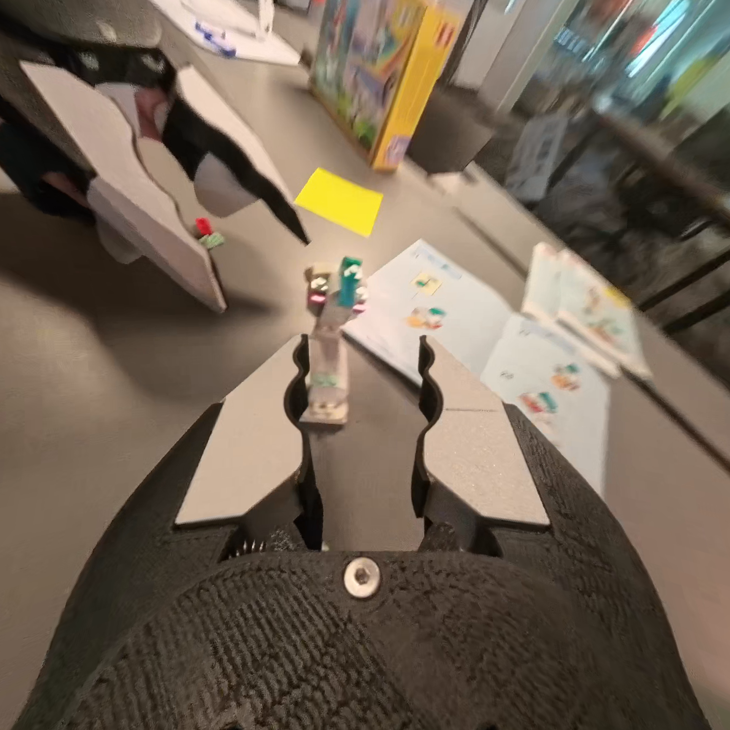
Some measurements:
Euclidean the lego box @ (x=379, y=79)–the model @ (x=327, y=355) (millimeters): 345
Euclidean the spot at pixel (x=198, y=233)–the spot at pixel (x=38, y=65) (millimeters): 115
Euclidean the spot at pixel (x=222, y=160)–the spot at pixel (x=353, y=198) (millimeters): 178
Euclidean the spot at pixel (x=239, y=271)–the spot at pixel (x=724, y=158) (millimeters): 3249
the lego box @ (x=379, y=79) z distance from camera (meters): 0.337
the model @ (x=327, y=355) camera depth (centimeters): 18.7
